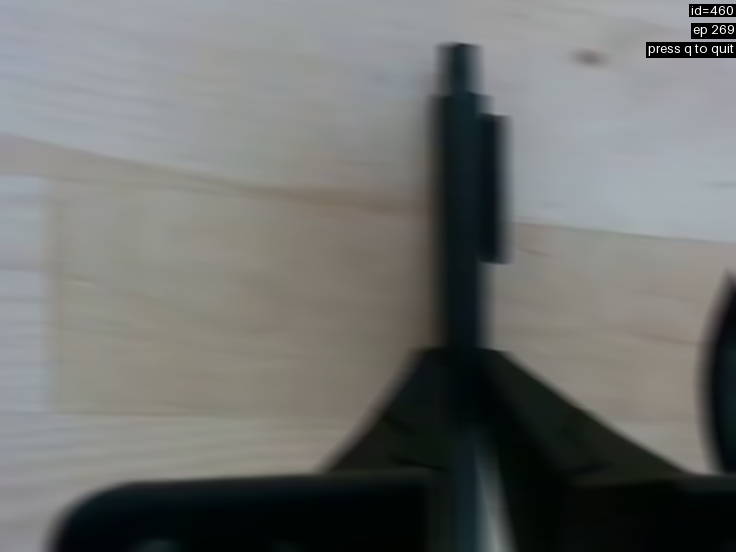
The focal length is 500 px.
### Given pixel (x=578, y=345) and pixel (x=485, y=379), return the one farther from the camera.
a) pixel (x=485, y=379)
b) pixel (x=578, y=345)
b)

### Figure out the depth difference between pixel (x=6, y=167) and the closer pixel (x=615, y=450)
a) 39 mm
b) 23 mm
a)

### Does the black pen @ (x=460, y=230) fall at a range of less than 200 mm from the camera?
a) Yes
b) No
a)

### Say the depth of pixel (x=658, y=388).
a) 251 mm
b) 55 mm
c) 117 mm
c)

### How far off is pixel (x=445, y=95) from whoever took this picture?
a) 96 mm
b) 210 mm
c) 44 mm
a)

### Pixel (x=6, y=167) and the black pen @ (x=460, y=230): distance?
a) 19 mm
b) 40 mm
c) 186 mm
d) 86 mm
d)

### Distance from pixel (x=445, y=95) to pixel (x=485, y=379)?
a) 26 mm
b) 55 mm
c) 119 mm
b)

